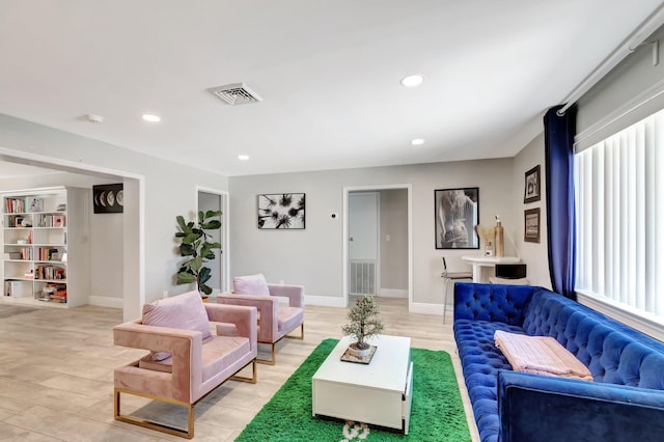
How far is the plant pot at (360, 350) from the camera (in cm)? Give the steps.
Edge pixels: (348, 349), (371, 351)
Physical size ≈ 17.9 cm
Apparent size = √((371 - 348)² + (351 - 349)²) = 23 px
Focal length ≈ 300 px
Depth = focal length × physical size / apparent size = 300 × 17.9 / 23 = 233.5 cm
